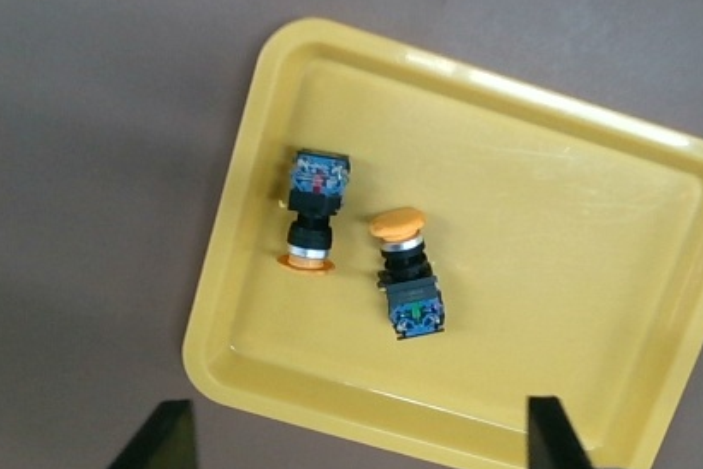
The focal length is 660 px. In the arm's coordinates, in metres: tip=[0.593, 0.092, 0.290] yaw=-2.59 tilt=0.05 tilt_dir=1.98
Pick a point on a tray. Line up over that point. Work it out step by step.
Tray: at (589, 225)
Where the gripper would land: (386, 194)
Gap right in the picture ~ 0.138 m
Gap up in the picture ~ -0.023 m
Picture right, in the arm's axes = (cos(yaw), sin(yaw)) = (cos(-2.59), sin(-2.59)) = (-0.852, -0.524)
Picture up, in the arm's axes = (-sin(yaw), cos(yaw)) = (0.524, -0.852)
Move = gap right * picture right + gap up * picture up = 0.138 * (-0.852, -0.524) + (-0.023) * (0.524, -0.852) = (-0.130, -0.053) m
Goal = tip + move = (0.593, 0.092) + (-0.130, -0.053) = (0.463, 0.039) m
Distance to move = sqrt((-0.130)**2 + (-0.053)**2) = 0.140 m
Lined up before moving (within 0.02 m)? 0.140 >= 0.02, so no
